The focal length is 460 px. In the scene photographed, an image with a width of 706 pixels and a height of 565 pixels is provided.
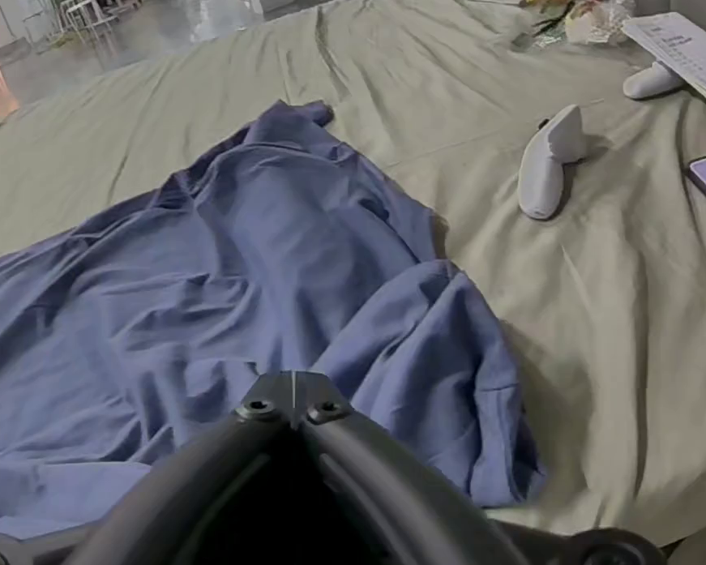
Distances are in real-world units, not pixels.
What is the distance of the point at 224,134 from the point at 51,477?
0.47 m

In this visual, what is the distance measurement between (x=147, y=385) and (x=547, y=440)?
26.0 cm

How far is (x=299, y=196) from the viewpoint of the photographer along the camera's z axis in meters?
0.41

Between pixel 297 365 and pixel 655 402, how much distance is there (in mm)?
227

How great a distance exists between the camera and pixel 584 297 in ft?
1.01

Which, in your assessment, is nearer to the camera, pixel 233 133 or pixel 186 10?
pixel 233 133

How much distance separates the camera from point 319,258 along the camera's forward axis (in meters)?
0.35

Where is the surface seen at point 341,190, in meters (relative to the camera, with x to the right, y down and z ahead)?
(-0.010, -0.084, 0.413)

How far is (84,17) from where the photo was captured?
4.34 metres

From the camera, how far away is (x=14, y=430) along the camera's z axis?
289 millimetres

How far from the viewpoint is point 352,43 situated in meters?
0.72

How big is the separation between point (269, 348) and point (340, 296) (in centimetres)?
6.2

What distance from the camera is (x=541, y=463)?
23.4cm

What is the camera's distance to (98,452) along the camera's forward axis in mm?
277

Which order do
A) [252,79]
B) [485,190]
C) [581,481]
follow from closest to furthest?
[581,481], [485,190], [252,79]

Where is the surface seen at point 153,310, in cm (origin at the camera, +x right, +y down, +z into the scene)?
(-16.2, 2.7, 35.6)

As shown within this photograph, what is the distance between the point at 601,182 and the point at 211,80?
661mm

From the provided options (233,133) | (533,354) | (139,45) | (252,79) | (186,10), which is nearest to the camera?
(533,354)

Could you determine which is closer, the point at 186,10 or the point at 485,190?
the point at 485,190

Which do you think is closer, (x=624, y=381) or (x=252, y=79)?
(x=624, y=381)

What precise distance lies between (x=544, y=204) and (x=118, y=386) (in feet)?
1.20

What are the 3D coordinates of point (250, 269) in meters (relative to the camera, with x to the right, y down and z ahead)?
(-0.087, -0.010, 0.384)

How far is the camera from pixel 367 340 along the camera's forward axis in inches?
11.55
